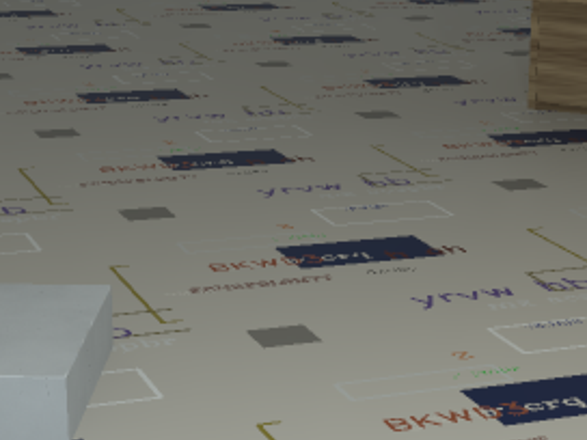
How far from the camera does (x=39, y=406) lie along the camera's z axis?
86.6 cm

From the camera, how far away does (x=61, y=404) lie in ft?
2.838

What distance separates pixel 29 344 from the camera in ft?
2.989

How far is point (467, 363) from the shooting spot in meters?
0.996

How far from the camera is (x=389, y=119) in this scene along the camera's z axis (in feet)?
5.594

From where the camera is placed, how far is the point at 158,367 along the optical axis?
990 millimetres

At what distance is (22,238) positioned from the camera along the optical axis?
4.150ft
